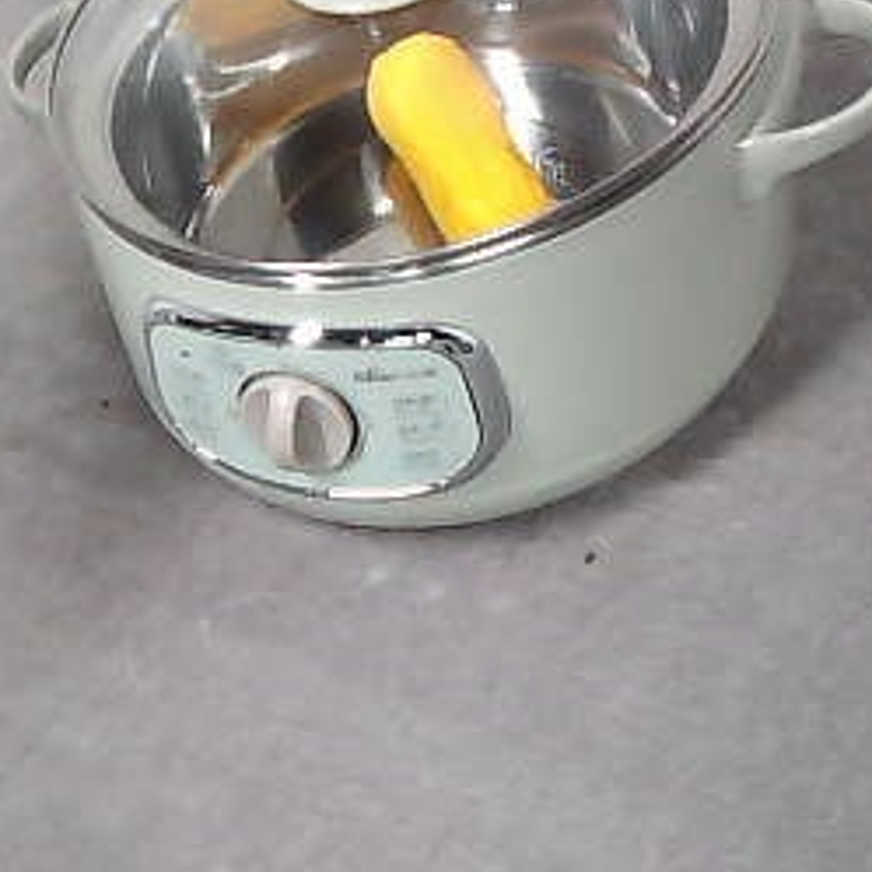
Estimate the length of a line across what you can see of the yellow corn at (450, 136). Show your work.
Actual span ~ 3.6 cm
Edges: (403, 162), (498, 110)
Apparent span = sqrt((498 - 403)**2 + (162 - 110)**2) = 108 px
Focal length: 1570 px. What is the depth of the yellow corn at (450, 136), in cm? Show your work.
Distance = focal length * actual span / apparent span = 1570 * 3.6 / 108 = 52.3 cm
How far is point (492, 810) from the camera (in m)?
0.495
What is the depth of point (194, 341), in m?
0.493
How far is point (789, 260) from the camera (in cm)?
54.1
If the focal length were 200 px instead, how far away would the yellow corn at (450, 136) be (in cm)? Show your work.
Distance = focal length * actual span / apparent span = 200 * 3.6 / 108 = 6.7 cm
